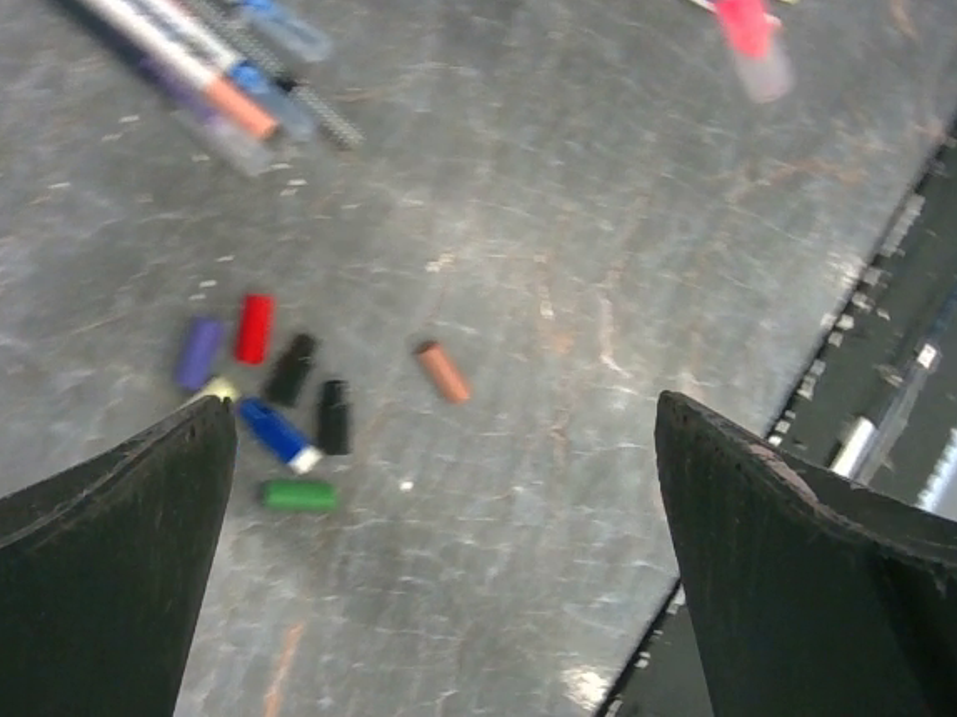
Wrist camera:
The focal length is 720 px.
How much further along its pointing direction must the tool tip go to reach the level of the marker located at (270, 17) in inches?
about 8.8 inches
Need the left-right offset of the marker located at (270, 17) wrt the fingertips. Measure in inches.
3.0 inches left
